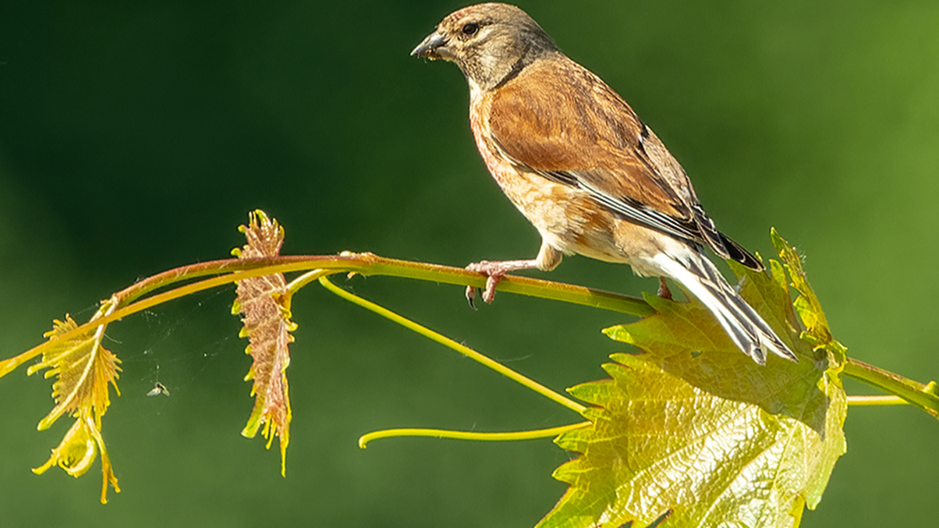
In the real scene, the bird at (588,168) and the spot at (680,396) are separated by 4.2 inches, point to point.
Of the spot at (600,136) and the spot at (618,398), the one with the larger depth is the spot at (600,136).
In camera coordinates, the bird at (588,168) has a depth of 18.2 inches.
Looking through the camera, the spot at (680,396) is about 14.4 inches away.
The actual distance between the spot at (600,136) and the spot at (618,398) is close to 4.6 inches.
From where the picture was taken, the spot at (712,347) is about 14.4 inches away.
